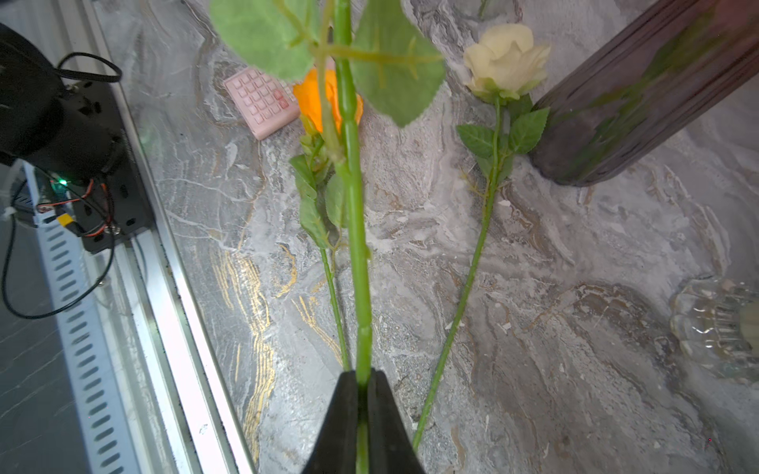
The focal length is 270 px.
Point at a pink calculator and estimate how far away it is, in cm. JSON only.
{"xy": [265, 99], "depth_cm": 30.0}
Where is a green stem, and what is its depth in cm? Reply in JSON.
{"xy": [496, 165], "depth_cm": 28.6}
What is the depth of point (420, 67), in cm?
7.1
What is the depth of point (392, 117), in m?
0.08
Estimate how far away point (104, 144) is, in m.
0.27
